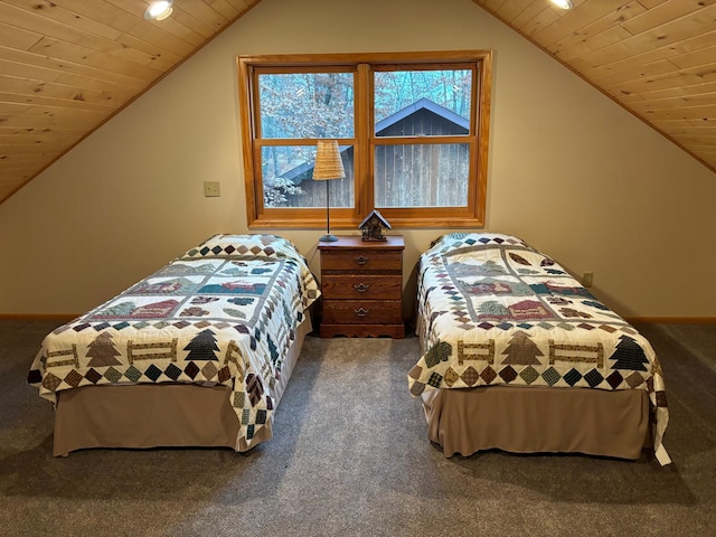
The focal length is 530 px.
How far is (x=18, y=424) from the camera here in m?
2.41

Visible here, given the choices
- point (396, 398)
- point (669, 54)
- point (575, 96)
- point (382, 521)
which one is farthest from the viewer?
point (575, 96)

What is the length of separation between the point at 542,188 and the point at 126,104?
269 cm

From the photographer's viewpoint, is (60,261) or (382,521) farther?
(60,261)

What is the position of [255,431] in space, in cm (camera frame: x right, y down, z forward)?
(-40, 64, 209)

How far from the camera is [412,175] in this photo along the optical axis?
3.54 meters

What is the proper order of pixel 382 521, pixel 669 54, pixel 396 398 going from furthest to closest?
1. pixel 396 398
2. pixel 669 54
3. pixel 382 521

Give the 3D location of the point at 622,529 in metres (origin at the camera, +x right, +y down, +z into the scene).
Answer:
(0.87, 0.86, 1.75)

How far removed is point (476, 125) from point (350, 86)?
33.3 inches

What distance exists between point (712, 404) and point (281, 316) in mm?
2117

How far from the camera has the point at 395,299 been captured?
327cm

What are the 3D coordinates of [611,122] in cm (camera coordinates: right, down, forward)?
(156, -90, 327)

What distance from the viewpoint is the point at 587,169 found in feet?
11.0

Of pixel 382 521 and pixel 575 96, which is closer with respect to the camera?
pixel 382 521

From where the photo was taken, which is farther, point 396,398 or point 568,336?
point 396,398

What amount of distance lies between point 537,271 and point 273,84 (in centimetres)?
202

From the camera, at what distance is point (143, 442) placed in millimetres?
2176

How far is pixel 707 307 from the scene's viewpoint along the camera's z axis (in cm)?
358

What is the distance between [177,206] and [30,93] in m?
1.23

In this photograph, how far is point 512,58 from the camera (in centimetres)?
322

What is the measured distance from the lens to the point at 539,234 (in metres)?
3.50

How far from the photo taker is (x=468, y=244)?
322 centimetres

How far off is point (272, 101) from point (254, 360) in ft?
6.48
